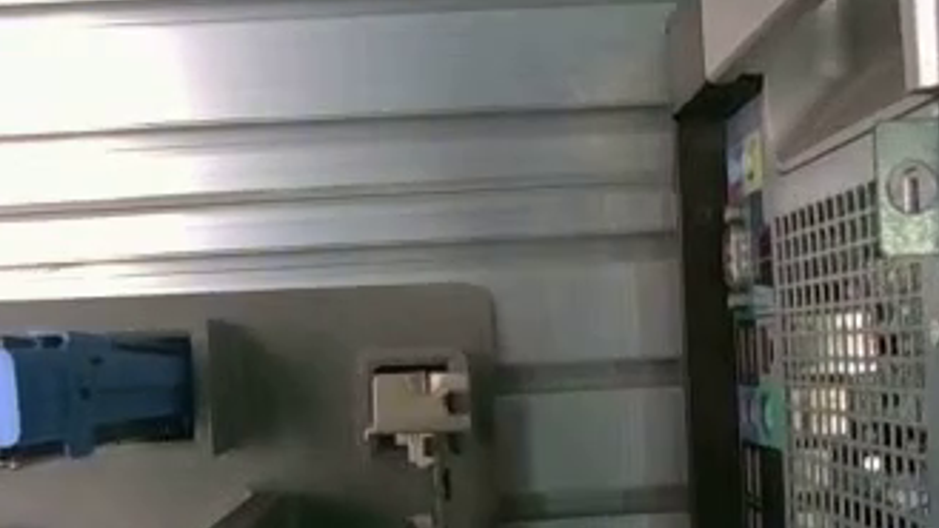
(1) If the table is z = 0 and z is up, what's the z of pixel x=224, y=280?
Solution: Around 0.0 cm
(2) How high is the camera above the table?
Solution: Around 34.9 cm
